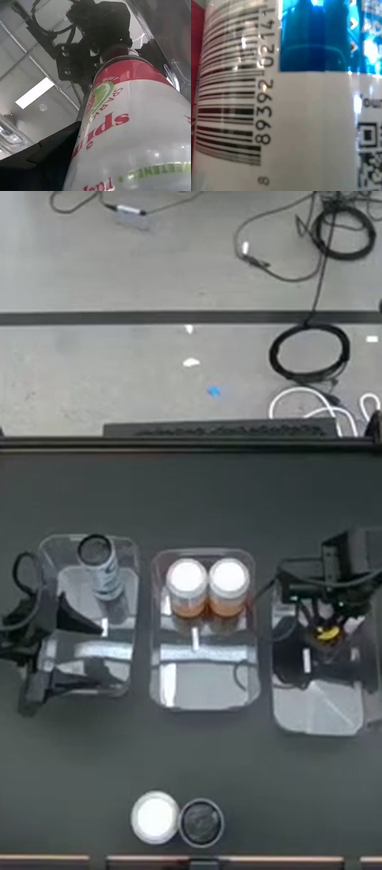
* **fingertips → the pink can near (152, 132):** 56mm
